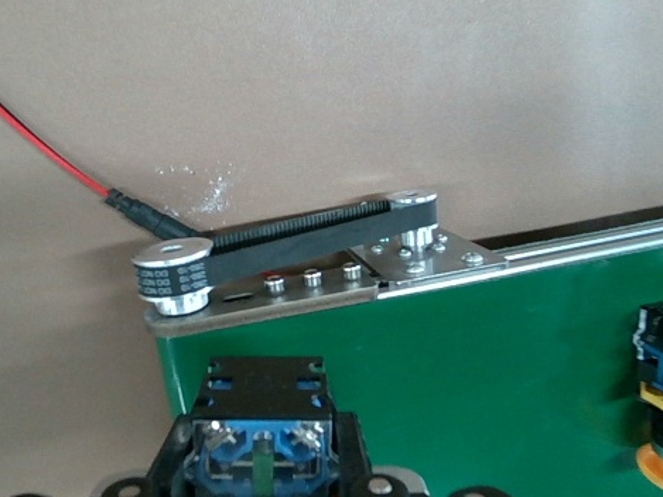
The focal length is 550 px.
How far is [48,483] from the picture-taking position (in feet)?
0.837

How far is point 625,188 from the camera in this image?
30.0 cm

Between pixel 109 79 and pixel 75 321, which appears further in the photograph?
pixel 75 321

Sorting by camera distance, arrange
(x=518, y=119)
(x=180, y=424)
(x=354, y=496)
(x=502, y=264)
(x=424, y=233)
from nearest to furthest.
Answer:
1. (x=354, y=496)
2. (x=180, y=424)
3. (x=502, y=264)
4. (x=424, y=233)
5. (x=518, y=119)

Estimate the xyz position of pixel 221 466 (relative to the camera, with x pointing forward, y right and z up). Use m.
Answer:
(0.129, -0.026, -0.052)

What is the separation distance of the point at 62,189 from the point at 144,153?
37mm

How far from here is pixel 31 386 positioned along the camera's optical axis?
24.1 cm

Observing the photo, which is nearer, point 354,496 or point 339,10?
point 354,496

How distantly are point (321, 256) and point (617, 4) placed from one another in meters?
0.196

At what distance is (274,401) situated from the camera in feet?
0.450

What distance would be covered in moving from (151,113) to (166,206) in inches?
1.59

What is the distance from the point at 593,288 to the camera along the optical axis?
0.225 m

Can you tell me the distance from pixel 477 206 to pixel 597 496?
143 mm

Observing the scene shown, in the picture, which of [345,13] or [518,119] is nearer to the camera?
[345,13]

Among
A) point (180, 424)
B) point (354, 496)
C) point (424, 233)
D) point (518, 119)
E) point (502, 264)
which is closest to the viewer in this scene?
point (354, 496)

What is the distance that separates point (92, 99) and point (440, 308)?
0.162m

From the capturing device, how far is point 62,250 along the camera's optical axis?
0.230 meters

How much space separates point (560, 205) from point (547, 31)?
0.287 ft

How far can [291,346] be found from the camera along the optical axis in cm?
19.6

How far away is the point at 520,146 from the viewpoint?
0.908 ft

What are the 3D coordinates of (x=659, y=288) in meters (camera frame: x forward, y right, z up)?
(0.235, 0.137, -0.017)

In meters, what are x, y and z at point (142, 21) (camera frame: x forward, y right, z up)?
(0.216, -0.077, 0.092)

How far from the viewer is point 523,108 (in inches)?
10.70
